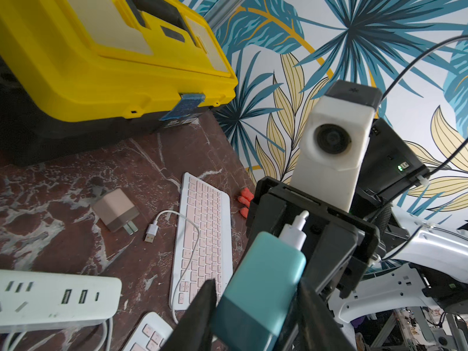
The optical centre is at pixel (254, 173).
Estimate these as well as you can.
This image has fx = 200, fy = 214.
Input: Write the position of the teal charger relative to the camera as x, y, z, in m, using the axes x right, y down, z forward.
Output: (-0.002, 0.050, 0.077)
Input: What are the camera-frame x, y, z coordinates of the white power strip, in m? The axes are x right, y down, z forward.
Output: (-0.208, 0.106, 0.175)
